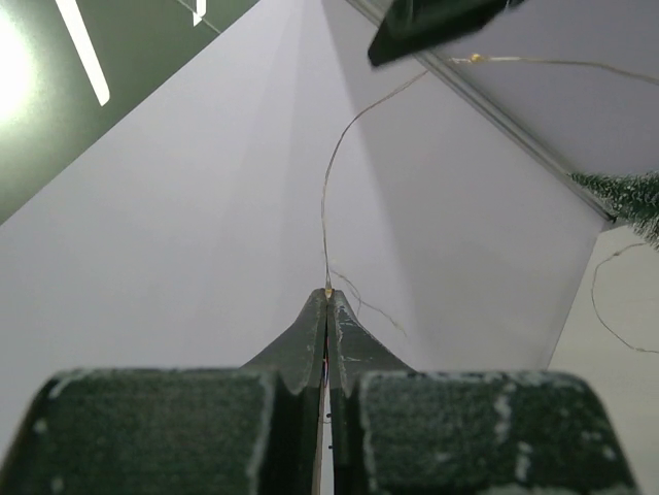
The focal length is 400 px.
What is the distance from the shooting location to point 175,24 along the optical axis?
171.8 cm

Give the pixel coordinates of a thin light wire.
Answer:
(323, 212)

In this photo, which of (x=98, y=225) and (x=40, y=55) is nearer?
(x=98, y=225)

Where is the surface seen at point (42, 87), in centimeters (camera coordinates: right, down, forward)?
(-103.8, -58.4, 142.4)

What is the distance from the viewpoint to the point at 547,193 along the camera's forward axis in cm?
95.1

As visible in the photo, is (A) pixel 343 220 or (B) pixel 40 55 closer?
(A) pixel 343 220

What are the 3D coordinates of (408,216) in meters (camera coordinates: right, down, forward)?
(0.154, -0.071, 0.823)

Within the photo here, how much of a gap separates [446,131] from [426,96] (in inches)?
3.67

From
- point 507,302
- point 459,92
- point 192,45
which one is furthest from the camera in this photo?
point 192,45

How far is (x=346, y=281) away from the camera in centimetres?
74.8

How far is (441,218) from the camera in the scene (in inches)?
33.30

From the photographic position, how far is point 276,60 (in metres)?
0.821

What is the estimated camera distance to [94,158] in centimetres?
67.2

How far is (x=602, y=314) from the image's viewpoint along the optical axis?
779mm

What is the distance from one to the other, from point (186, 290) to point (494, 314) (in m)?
0.601

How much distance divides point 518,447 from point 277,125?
0.806 metres

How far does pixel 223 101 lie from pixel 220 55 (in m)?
0.104

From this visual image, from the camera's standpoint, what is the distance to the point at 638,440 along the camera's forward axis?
1.886 ft
